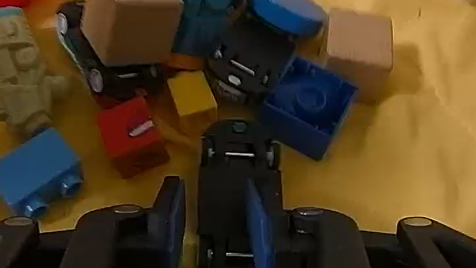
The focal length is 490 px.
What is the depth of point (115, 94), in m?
0.183
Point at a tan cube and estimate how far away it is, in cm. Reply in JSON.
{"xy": [131, 18], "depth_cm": 17.8}
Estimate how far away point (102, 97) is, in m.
0.184
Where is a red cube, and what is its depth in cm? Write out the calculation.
Location: (135, 147)
Edges: (117, 106), (145, 170)
Size in pixels = √((145 − 117)² + (170 − 106)²) = 70 px
Actual size ≈ 2.5 cm
Depth = focal length × actual size ÷ size in pixels = 490 × 2.5 ÷ 70 = 17.5 cm
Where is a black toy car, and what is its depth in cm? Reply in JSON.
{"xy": [113, 87], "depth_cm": 18.4}
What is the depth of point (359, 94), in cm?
20.6
